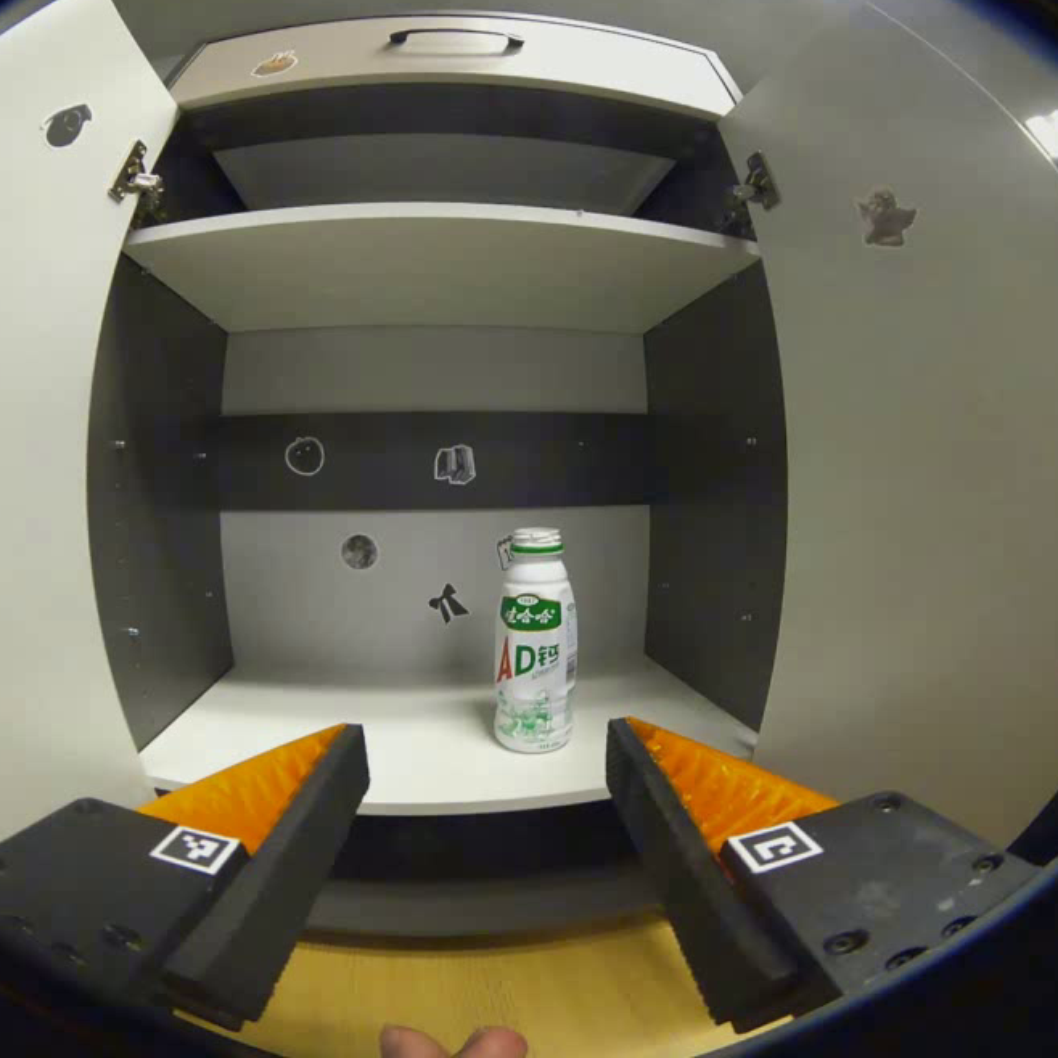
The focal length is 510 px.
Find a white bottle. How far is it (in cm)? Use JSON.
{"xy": [534, 613], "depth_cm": 36.9}
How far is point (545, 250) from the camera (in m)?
0.375
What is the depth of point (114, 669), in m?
0.282
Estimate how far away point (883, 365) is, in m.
0.225
